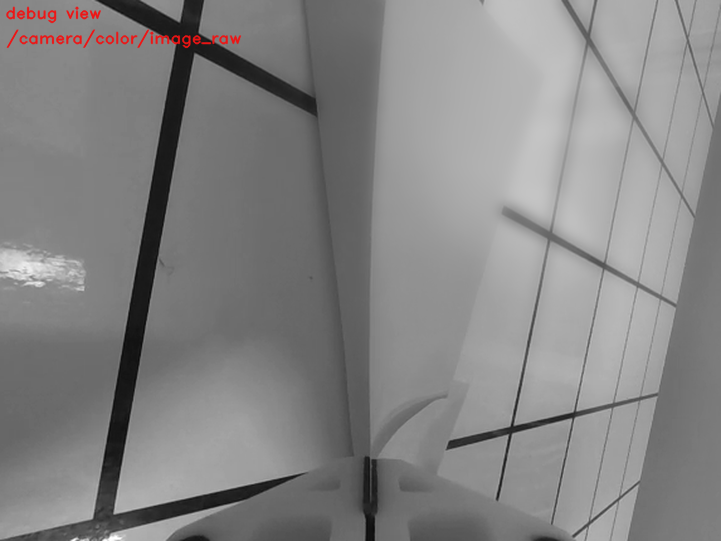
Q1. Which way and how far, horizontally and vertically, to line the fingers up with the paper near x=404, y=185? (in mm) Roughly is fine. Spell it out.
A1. Right: ten millimetres and up: thirty-eight millimetres

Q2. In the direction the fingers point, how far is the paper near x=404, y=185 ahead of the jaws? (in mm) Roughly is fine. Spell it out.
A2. Seventy-seven millimetres

